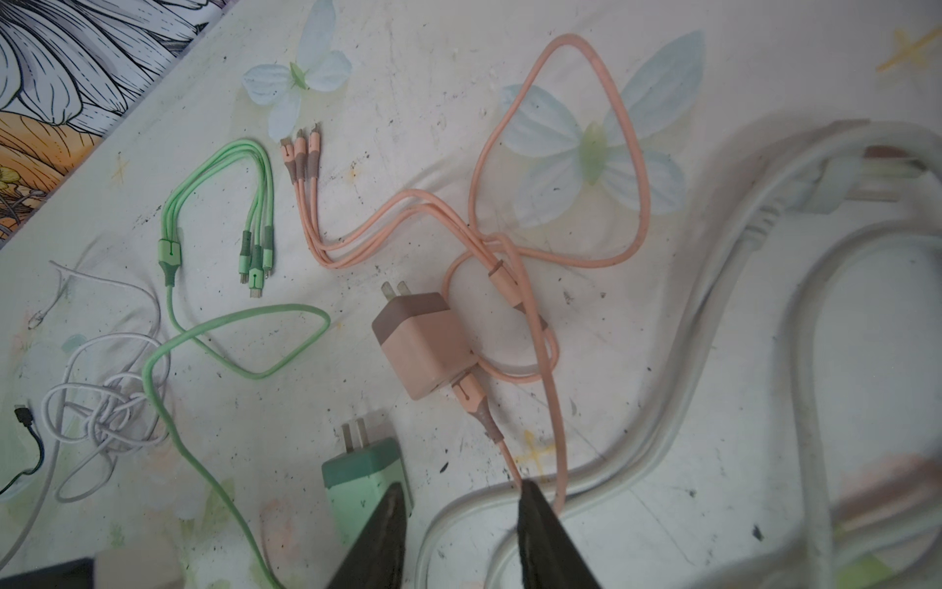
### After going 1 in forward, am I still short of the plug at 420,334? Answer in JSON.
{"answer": true}

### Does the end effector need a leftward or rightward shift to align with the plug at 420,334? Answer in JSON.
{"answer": "left"}

